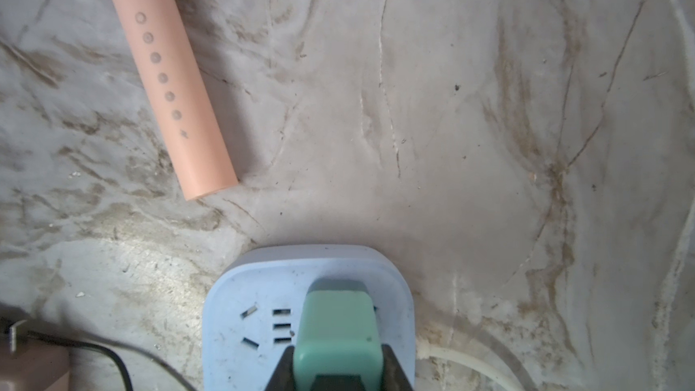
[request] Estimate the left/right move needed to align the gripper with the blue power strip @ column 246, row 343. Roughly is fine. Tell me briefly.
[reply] Maybe 4cm to the left.
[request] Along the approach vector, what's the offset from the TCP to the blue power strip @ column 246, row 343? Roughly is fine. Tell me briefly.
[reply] 2cm forward.
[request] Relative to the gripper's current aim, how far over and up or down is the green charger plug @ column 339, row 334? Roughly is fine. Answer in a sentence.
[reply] Move 0cm to the left and 2cm up to align with the green charger plug @ column 339, row 334.
